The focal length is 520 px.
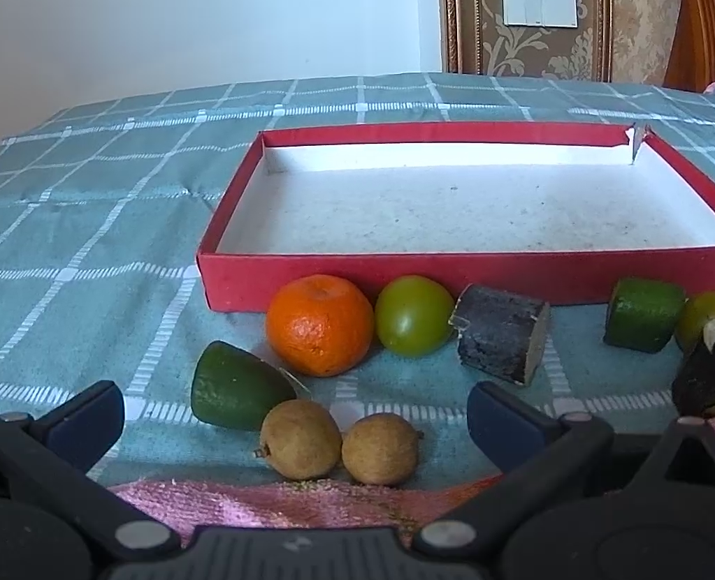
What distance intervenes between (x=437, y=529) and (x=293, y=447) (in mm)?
100

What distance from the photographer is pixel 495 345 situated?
19.4cm

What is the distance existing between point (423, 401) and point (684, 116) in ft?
1.857

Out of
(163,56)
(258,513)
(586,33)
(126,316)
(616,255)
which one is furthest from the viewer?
(586,33)

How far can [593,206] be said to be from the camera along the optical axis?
330mm

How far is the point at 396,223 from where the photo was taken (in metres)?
0.317

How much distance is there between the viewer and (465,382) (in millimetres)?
209

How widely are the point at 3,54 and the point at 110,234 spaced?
28.04 inches

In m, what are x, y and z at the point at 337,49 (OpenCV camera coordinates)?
(-0.028, -0.437, 0.876)

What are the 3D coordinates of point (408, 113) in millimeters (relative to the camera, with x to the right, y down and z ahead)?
(55, -182, 518)

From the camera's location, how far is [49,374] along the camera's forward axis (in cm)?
21.0

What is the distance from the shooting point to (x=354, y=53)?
88.8cm

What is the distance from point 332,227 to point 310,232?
13 millimetres

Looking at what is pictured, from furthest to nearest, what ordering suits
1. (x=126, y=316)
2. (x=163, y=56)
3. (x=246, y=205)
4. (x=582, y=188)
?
1. (x=163, y=56)
2. (x=582, y=188)
3. (x=246, y=205)
4. (x=126, y=316)

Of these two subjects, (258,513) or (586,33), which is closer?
(258,513)

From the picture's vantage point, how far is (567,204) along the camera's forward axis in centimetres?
33.2

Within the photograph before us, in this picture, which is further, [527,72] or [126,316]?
[527,72]

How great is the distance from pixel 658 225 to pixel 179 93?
61.6cm

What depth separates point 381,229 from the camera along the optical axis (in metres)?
0.311

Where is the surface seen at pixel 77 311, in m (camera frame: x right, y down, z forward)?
(-0.151, 0.013, 0.253)

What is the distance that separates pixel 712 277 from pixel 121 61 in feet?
2.986

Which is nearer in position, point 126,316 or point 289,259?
point 289,259

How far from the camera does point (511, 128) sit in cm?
37.8
